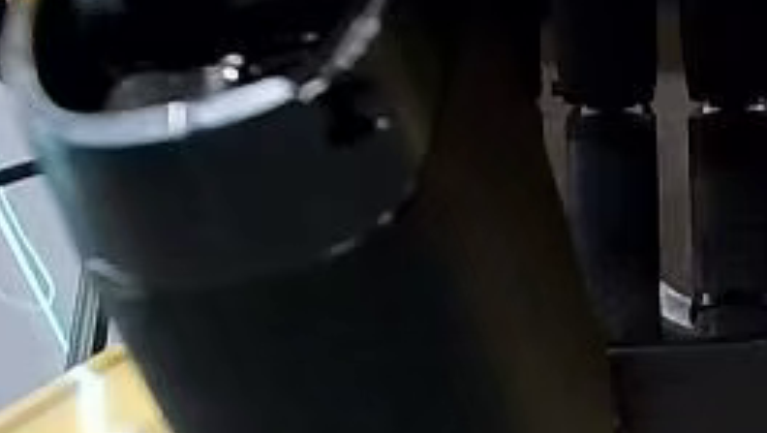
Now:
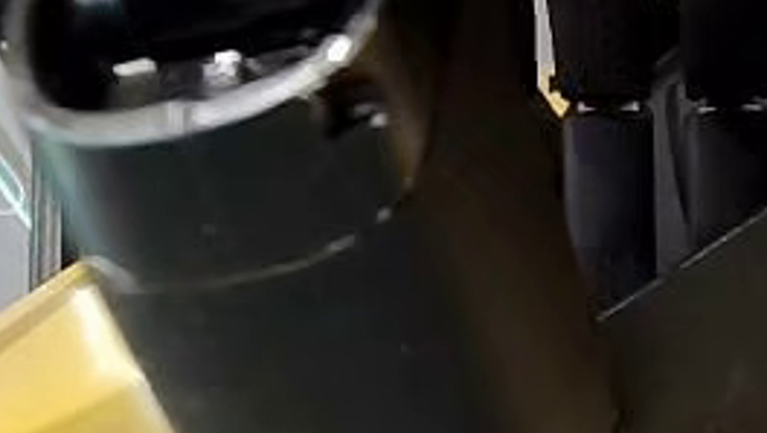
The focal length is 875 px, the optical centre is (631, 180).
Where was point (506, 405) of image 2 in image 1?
on the gripper
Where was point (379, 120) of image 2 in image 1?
on the gripper
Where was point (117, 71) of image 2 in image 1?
on the gripper
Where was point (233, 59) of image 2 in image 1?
on the gripper
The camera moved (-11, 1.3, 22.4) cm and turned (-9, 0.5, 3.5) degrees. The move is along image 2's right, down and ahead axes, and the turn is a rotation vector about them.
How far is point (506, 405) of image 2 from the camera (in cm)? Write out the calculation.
Same point in image 1: it moves with the camera, so can't triangulate
Depth ≈ 6.4 cm
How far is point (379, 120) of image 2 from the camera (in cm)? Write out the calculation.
Same point in image 1: it moves with the camera, so can't triangulate
Depth ≈ 5.1 cm
